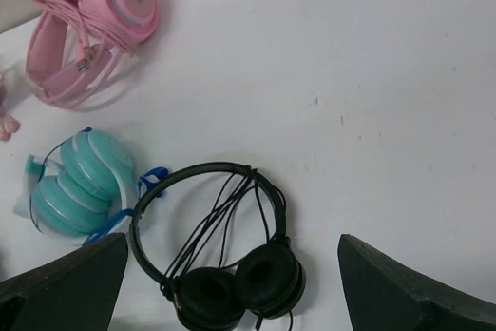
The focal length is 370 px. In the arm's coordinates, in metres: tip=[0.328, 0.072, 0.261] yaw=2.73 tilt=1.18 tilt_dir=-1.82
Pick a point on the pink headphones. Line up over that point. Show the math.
Pink headphones: pixel (108, 6)
Where the gripper would land: (327, 279)
Error right in the image ~ -0.227 m
Error up in the image ~ 0.317 m
Image right, in the arm's axes = (cos(yaw), sin(yaw)) = (cos(2.73), sin(2.73)) = (-0.916, 0.400)
Image up, in the arm's axes = (-sin(yaw), cos(yaw)) = (-0.400, -0.916)
Move = error right * image right + error up * image up = -0.227 * (-0.916, 0.400) + 0.317 * (-0.400, -0.916) = (0.081, -0.381) m
Goal = tip + move = (0.328, 0.072) + (0.081, -0.381) = (0.409, -0.309) m
Length of the move = sqrt(0.081**2 + (-0.381)**2) = 0.390 m
Lined up before the move (within 0.02 m)? 0.390 >= 0.02, so no
